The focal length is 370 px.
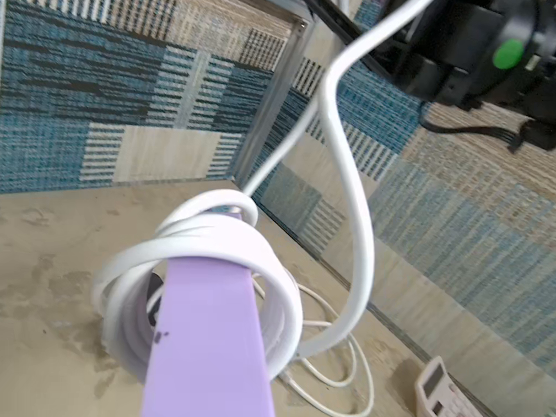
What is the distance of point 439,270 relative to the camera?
724mm

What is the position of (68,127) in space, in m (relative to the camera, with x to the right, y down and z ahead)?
(-0.328, -0.119, 0.538)

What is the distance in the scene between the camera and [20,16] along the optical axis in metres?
0.414

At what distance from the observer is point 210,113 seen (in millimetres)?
772

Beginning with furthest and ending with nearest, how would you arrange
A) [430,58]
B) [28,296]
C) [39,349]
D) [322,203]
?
[322,203] > [28,296] > [39,349] > [430,58]

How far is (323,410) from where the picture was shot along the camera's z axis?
479mm

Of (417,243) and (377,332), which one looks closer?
(377,332)

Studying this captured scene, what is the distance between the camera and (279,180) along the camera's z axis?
2.931 feet

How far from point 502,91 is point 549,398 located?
592mm

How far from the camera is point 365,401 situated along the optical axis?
21.13 inches

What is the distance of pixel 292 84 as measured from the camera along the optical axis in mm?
857

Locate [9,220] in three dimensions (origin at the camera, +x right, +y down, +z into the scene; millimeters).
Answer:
(-367, 14, 448)

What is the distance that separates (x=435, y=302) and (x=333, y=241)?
21.6cm

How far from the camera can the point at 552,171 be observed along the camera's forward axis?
0.631 meters

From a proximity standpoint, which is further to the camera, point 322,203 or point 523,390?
point 322,203

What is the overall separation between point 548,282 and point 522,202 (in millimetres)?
118

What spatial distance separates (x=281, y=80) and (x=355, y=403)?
2.037 feet

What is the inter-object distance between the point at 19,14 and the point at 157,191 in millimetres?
352

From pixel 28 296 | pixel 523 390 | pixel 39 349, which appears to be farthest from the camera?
pixel 523 390

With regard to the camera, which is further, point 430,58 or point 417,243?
point 417,243

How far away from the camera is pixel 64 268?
1.426 ft

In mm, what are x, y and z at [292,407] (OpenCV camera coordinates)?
(16, 234, 460)

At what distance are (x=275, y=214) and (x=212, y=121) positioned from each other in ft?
0.844
